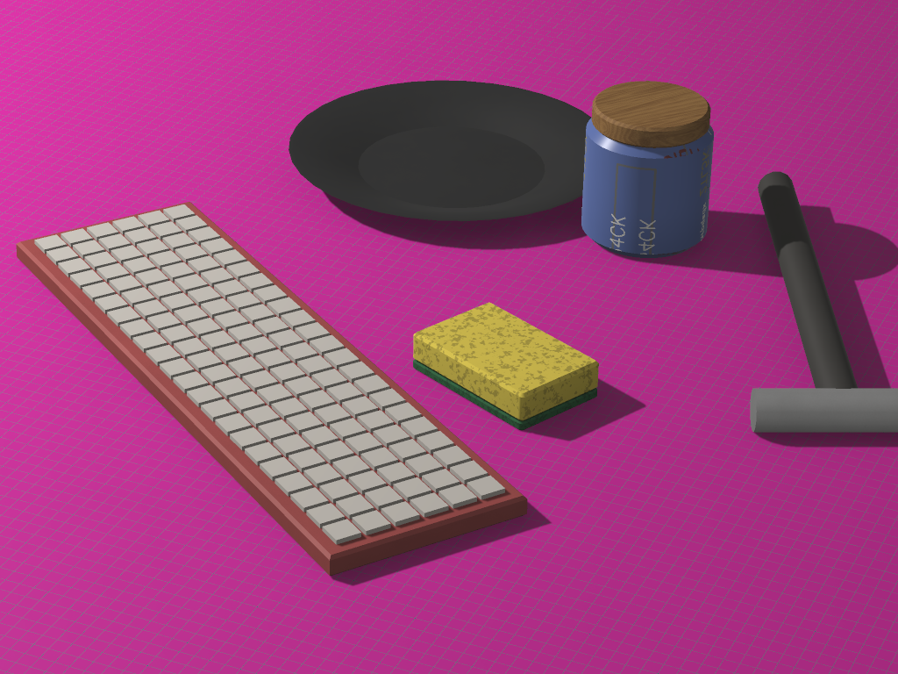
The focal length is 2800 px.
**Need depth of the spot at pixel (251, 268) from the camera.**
Approximately 6.0 feet.

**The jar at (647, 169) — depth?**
Approximately 6.1 feet.

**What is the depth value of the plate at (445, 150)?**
Approximately 6.7 feet.

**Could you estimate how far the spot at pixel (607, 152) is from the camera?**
Approximately 6.1 feet.

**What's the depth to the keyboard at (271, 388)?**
Approximately 5.6 feet.

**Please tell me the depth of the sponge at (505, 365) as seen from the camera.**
Approximately 5.6 feet.

